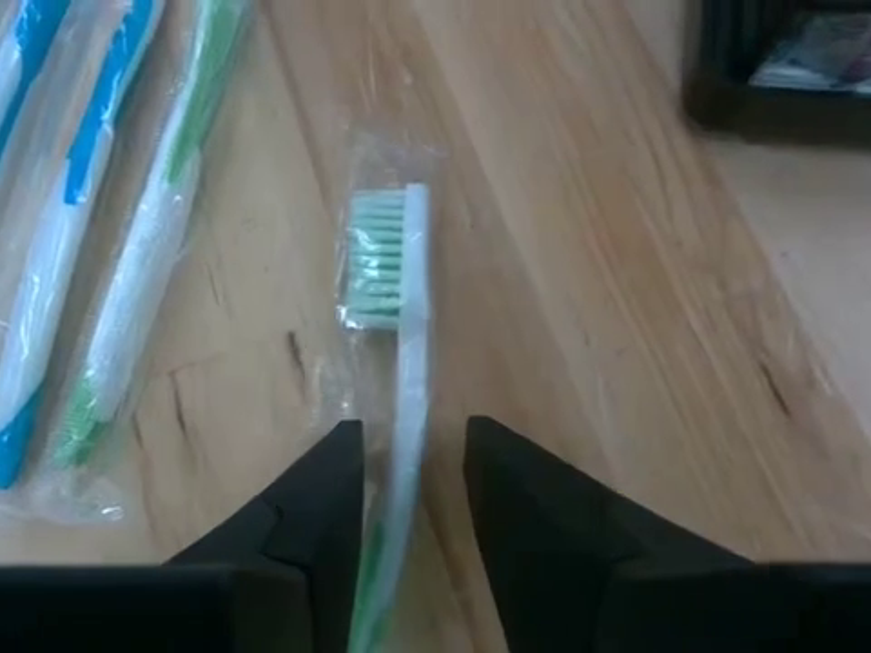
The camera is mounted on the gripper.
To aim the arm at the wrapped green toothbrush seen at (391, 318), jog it 5 mm left and 18 mm up.
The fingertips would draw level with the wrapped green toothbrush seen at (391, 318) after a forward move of 13 mm.
